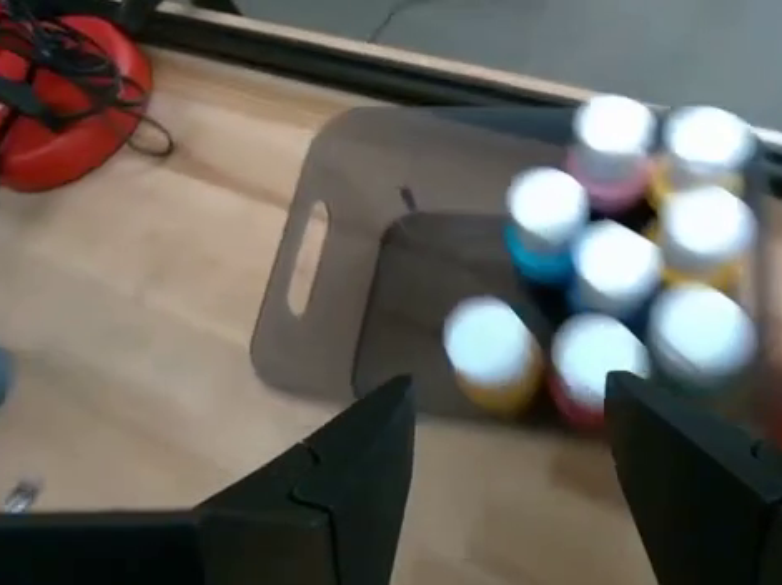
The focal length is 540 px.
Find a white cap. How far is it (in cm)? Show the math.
Pixel: (596, 349)
Edge pixels: (561, 379), (630, 333)
Size in the image = sqrt((630 - 561)^2 + (379 - 333)^2) = 83 px
Real size: about 2.6 cm
Distance = focal length * real size / size in the image = 540 * 2.6 / 83 = 16.9 cm
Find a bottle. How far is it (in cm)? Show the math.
Pixel: (614, 123)
Edge pixels: (573, 149), (648, 161)
Size in the image = sqrt((648 - 573)^2 + (161 - 149)^2) = 76 px
Real size: about 2.9 cm
Distance = focal length * real size / size in the image = 540 * 2.9 / 76 = 20.6 cm
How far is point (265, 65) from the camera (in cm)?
39.0
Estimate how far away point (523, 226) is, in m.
0.20
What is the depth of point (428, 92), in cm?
34.5
